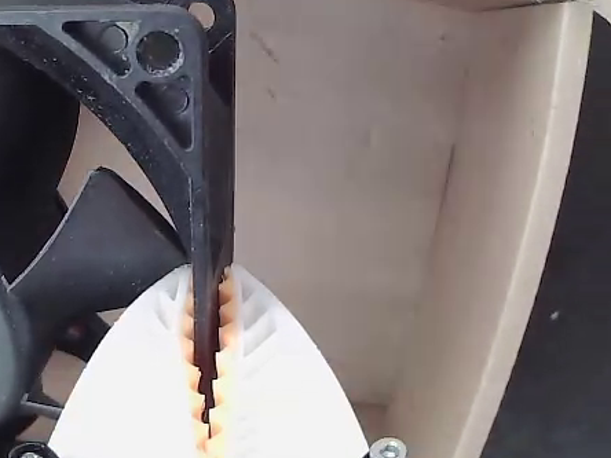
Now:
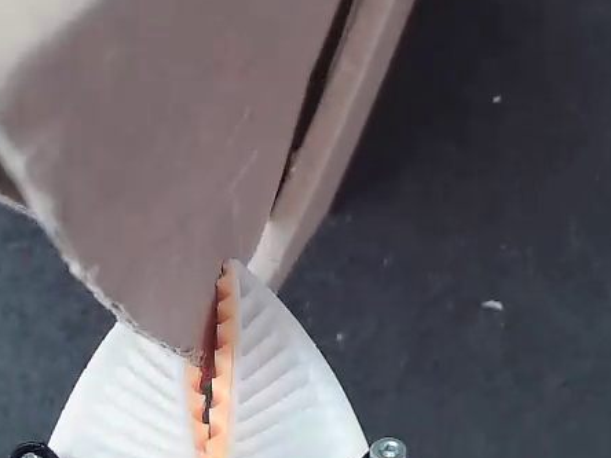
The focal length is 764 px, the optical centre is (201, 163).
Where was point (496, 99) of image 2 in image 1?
[553, 313]
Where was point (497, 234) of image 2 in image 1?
[555, 422]
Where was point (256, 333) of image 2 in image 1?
moved
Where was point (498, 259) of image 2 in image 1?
[557, 441]
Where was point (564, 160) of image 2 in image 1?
out of view
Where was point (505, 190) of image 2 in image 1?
[562, 386]
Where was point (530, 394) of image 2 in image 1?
out of view
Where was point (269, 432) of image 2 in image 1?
moved
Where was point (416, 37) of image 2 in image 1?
hidden
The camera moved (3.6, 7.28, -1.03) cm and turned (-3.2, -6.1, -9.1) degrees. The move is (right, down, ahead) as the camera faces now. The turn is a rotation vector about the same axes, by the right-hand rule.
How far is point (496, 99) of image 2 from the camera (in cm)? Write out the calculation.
Match in image 1: (553, 313)
Lens distortion: too large to triangulate
Depth by eye ≈ 21.0 cm
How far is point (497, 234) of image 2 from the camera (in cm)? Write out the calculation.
Match in image 1: (555, 422)
Lens distortion: too large to triangulate
Depth by eye ≈ 21.6 cm
